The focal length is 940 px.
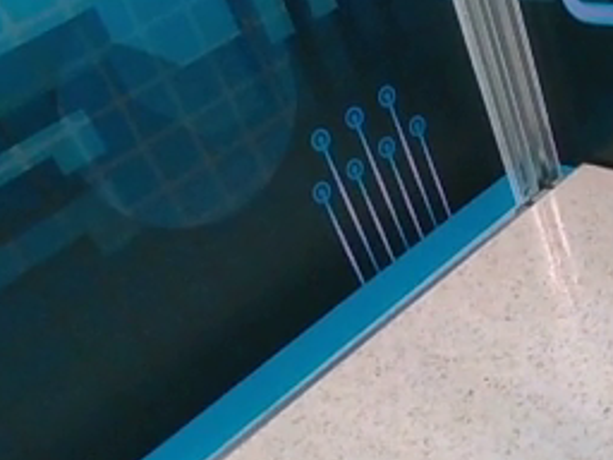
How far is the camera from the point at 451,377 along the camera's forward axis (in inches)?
26.43

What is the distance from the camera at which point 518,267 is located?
753mm

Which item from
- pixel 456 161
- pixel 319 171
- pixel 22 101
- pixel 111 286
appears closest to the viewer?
pixel 22 101

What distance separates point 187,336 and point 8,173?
0.594ft

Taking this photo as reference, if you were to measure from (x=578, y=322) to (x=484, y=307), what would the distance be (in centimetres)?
8.4

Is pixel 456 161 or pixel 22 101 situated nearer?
pixel 22 101

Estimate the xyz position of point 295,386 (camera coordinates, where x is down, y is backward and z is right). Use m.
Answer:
(0.123, -0.746, -0.008)

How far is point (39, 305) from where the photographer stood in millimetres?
687

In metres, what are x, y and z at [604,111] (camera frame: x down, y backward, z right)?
(-0.106, -0.806, 0.261)

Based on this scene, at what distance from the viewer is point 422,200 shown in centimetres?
85.8

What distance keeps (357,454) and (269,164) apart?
24.6 cm

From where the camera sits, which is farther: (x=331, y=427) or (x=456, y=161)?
(x=456, y=161)

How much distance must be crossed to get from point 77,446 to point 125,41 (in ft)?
0.961

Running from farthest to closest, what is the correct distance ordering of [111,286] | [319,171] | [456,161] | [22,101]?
[456,161], [319,171], [111,286], [22,101]

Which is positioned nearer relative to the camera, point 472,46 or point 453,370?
point 453,370

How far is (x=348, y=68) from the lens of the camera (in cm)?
78.4

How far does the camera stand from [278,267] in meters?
0.787

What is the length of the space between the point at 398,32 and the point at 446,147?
116 millimetres

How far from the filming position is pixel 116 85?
2.251 feet

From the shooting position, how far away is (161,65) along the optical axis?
700mm

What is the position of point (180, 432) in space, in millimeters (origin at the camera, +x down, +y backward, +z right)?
(161, -764, -98)

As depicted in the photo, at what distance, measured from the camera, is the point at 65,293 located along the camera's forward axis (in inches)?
27.39

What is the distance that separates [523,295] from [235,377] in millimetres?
244
